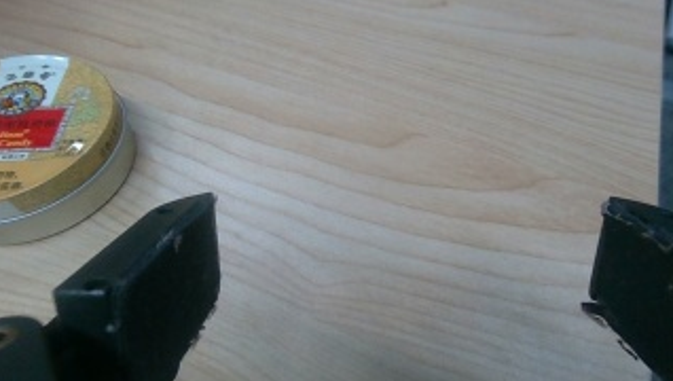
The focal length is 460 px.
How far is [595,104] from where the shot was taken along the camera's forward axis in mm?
195

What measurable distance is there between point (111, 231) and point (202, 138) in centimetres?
4.9

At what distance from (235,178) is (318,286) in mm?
53

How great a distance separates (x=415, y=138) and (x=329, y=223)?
53mm

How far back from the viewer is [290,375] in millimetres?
128

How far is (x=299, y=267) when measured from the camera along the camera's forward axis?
0.489 feet

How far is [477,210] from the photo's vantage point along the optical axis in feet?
0.533

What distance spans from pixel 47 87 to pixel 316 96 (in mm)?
98

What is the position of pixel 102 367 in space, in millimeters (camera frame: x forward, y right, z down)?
(64, -32, 24)

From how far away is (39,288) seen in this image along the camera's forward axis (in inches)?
5.71

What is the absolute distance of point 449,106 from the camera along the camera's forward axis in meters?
0.194

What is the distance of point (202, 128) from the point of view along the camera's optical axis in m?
0.186

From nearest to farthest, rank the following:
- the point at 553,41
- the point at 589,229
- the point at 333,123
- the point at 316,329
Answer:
the point at 316,329 < the point at 589,229 < the point at 333,123 < the point at 553,41

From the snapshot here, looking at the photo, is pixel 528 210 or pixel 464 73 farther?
pixel 464 73

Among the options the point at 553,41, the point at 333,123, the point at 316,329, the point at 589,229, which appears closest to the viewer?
the point at 316,329

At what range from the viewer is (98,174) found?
0.511 ft

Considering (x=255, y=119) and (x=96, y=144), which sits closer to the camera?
(x=96, y=144)

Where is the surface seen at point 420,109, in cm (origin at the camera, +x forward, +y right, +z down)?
(19.3, 3.5, -3.4)

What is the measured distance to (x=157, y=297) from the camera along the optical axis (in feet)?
0.236

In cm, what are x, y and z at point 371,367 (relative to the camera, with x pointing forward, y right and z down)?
(13.0, 1.0, 5.0)

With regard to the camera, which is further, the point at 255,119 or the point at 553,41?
the point at 553,41

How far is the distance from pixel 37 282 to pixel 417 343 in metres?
0.119

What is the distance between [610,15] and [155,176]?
0.777 ft
